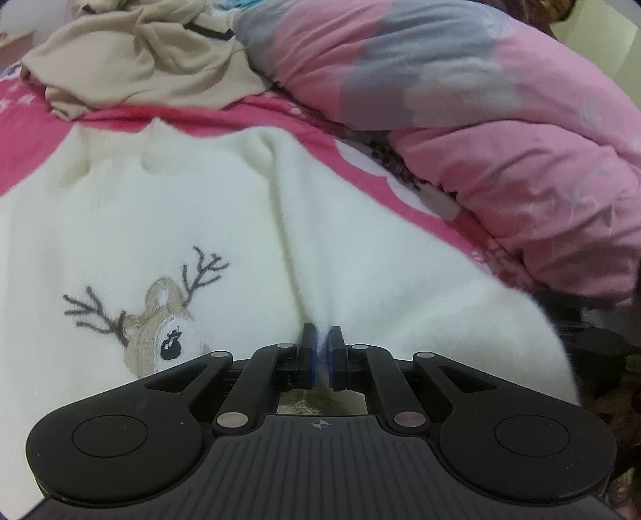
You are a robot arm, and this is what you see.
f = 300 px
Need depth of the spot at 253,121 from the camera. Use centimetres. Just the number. 29.8
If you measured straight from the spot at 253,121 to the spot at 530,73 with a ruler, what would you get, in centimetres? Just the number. 29.4
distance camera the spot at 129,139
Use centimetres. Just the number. 20.8
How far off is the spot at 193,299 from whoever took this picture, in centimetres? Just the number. 14.1
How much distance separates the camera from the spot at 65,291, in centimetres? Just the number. 11.7
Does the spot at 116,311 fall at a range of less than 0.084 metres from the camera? Nope
